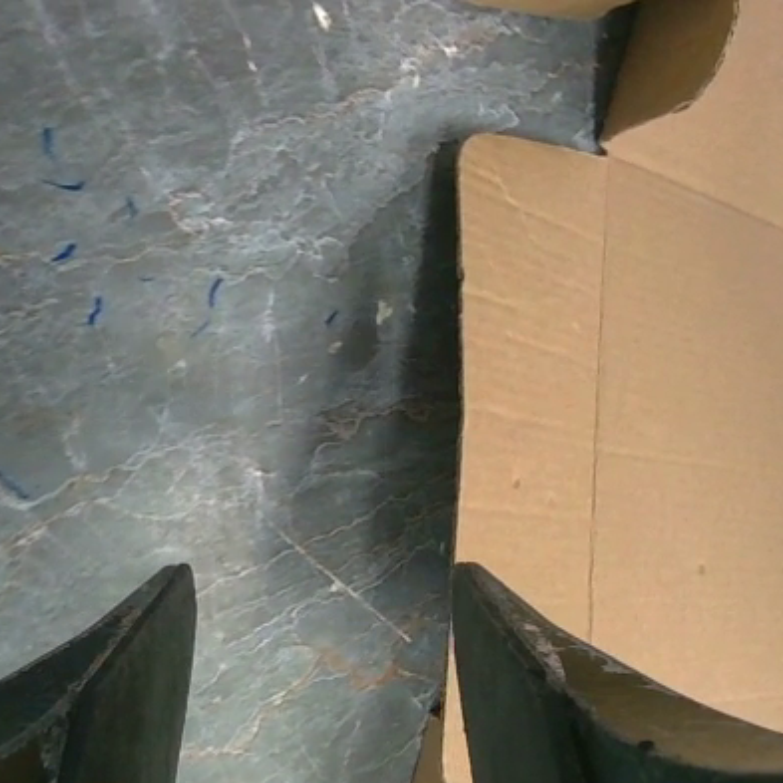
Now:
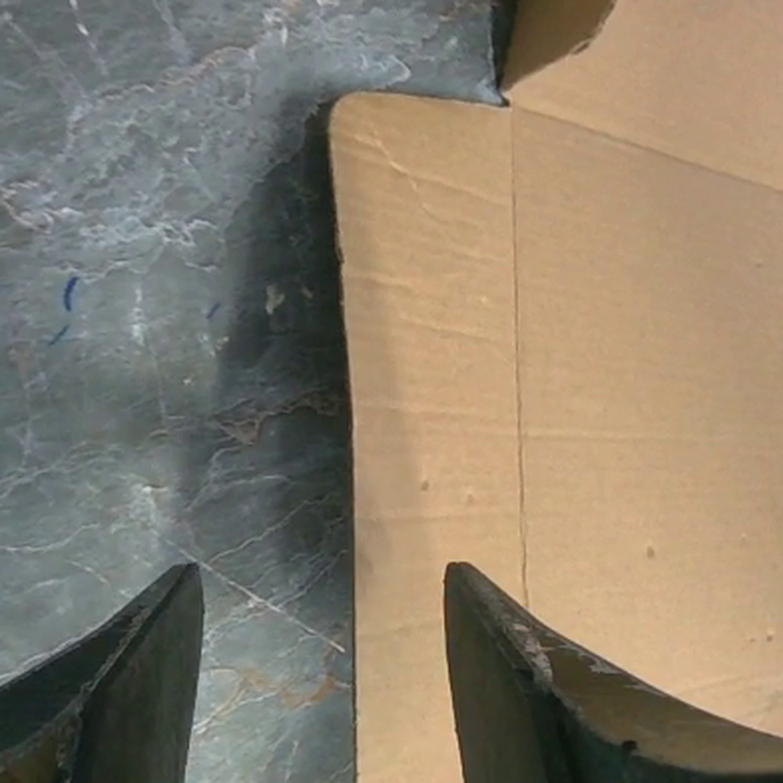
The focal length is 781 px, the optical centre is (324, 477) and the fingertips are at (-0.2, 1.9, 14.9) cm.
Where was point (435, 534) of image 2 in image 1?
[520, 530]
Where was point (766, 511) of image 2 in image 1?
out of view
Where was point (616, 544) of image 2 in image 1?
[672, 559]
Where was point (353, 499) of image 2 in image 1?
[457, 489]
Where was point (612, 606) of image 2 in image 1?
[665, 615]
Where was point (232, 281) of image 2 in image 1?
[350, 293]
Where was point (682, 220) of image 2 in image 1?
[748, 269]
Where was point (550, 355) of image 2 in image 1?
[626, 381]
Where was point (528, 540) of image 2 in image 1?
[596, 546]
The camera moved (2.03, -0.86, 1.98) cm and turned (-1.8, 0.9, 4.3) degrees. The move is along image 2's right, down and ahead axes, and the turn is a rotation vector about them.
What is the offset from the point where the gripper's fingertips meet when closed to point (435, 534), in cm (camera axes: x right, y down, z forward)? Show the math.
Match in image 1: (520, 530)
Lens distortion: small
With the camera's turn undone = (520, 530) rotated by (1.8, -0.9, -4.3) degrees = (509, 491)
Parallax in x = 509 - 435 = 74 px
Pixels from centre = 509 - 324 = 185 px
Depth = (focal length · move right - pixels from centre · move ahead) / parallax = (781 · 2.03 - 185 · 1.98) / 74 = (1585.43 - 366.3) / 74 = 1219.13 / 74 = 16.5 cm
Right of the camera = (x - centre x) · depth / focal length = (435 - 324) · 16.5 / 781 = 2.3 cm
Down from the camera = (y - centre y) · depth / focal length = (534 - 477) · 16.5 / 781 = 1.2 cm
Offset = (right, down, depth) - fingertips = (2.3, 1.2, 16.5) - (-0.2, 1.9, 14.9) = (2.5, -0.7, 1.6) cm
Between the fingers? no
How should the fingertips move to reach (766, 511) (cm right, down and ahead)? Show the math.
Match in image 1: out of view, so can't triangulate
Depth ≈ 24.5 cm
Right of the camera = (x - centre x) · depth / focal length = (766 - 324) · 24.5 / 781 = 13.9 cm
Down from the camera = (y - centre y) · depth / focal length = (511 - 477) · 24.5 / 781 = 1.1 cm
Offset = (right, down, depth) - fingertips = (13.9, 1.1, 24.5) - (-0.2, 1.9, 14.9) = (14.1, -0.8, 9.6) cm
Between the fingers? no
